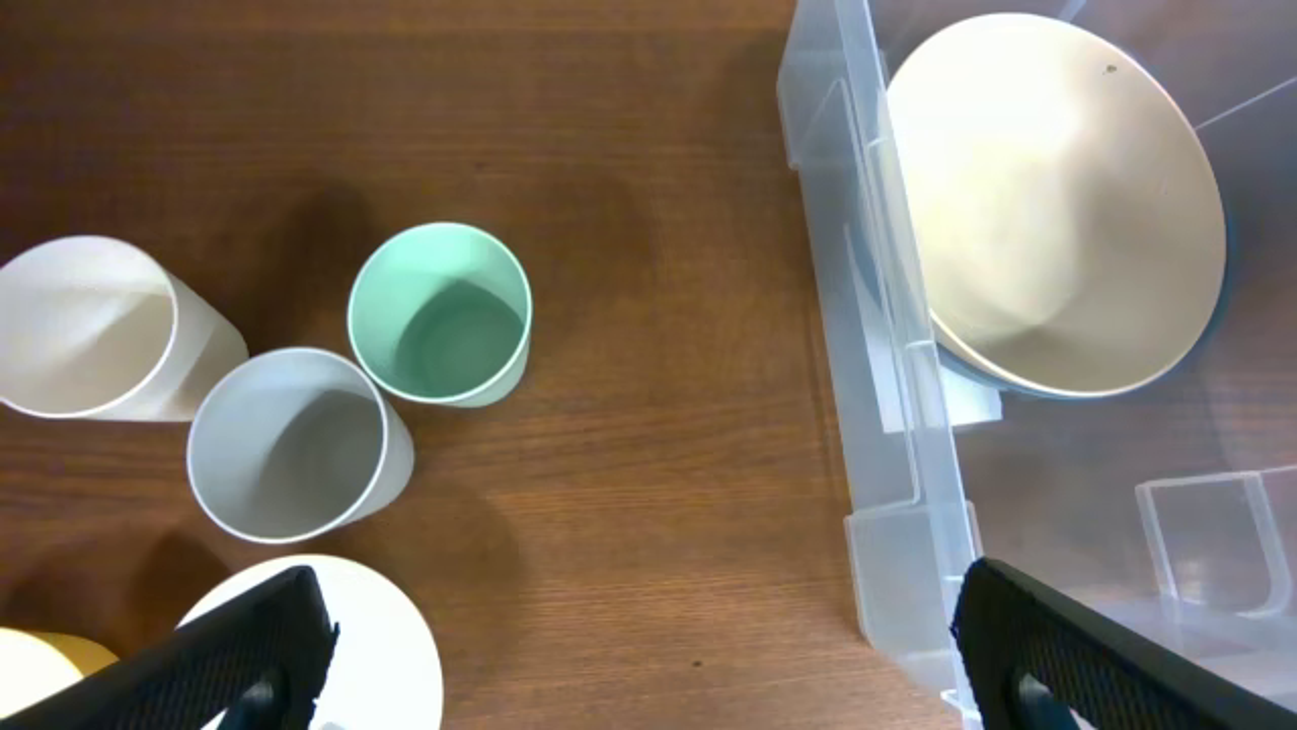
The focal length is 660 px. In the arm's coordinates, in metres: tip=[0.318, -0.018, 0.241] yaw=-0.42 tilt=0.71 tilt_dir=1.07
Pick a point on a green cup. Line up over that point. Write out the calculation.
Green cup: pixel (438, 311)
Spot straight below the gripper: (613, 553)
Offset right in the image: about -0.096 m
Offset up in the image: about 0.122 m
Image right, in the arm's axes = (cos(yaw), sin(yaw)) = (cos(-0.42), sin(-0.42)) = (0.913, -0.408)
Image up, in the arm's axes = (-sin(yaw), cos(yaw)) = (0.408, 0.913)
Move = offset right * image right + offset up * image up = -0.096 * (0.913, -0.408) + 0.122 * (0.408, 0.913) = (-0.038, 0.151) m
New position = tip + move = (0.318, -0.018) + (-0.038, 0.151) = (0.280, 0.133) m
Distance to move = sqrt((-0.038)^2 + 0.151^2) = 0.156 m
Lined up already (within 0.02 m)? 0.156 >= 0.02, so no
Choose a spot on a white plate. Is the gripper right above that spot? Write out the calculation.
White plate: pixel (379, 696)
Spot straight below the gripper: (613, 553)
Offset right in the image: about -0.109 m
Offset up in the image: about -0.066 m
Image right, in the arm's axes = (cos(yaw), sin(yaw)) = (cos(-0.42), sin(-0.42)) = (0.913, -0.408)
Image up, in the arm's axes = (-sin(yaw), cos(yaw)) = (0.408, 0.913)
Move = offset right * image right + offset up * image up = -0.109 * (0.913, -0.408) + (-0.066) * (0.408, 0.913) = (-0.126, -0.016) m
New position = tip + move = (0.318, -0.018) + (-0.126, -0.016) = (0.192, -0.034) m
Distance to move = sqrt((-0.126)^2 + (-0.016)^2) = 0.127 m
Lined up (within 0.02 m)? 0.127 >= 0.02, so no
